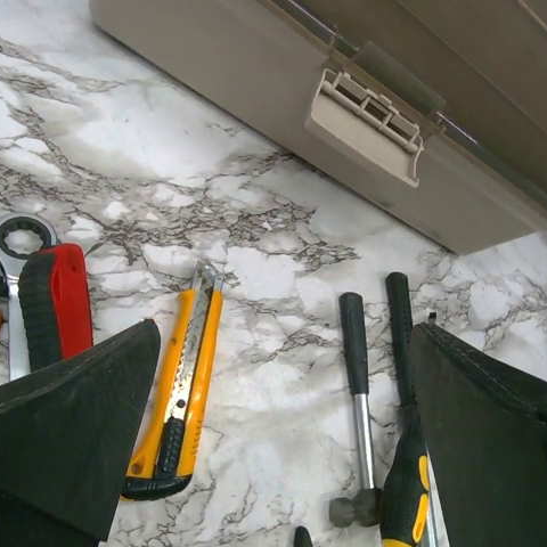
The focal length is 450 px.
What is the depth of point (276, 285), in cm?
33.6
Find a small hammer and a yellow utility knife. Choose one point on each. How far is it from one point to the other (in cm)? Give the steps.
Small hammer: at (356, 388), depth ≈ 33.1 cm
Yellow utility knife: at (188, 382), depth ≈ 26.0 cm
Offset in the image plane ≈ 10.8 cm
Depth offset = 33.1 - 26.0 = 7.1 cm
Distance = √(offset in the image plane² + depth offset²) = √(10.8² + 7.1²) = 12.9 cm
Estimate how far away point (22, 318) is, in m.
0.236
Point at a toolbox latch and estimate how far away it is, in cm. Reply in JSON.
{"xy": [367, 109], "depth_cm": 30.4}
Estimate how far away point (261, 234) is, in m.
0.345
